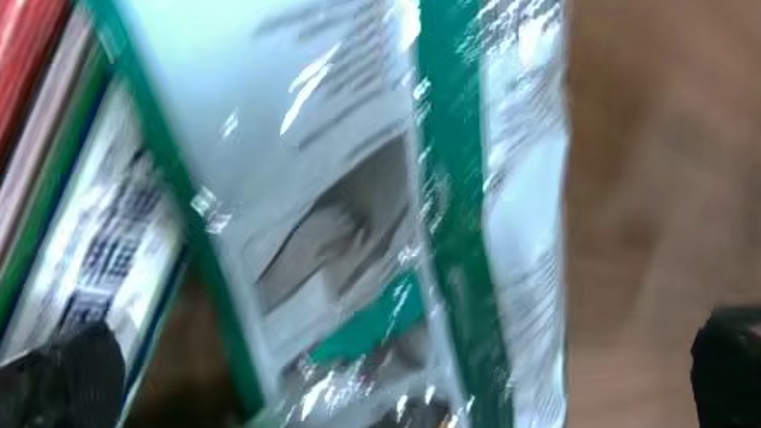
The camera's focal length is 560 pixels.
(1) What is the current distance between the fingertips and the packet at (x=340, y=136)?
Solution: approx. 5.2 centimeters
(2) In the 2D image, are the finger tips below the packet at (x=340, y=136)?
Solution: yes
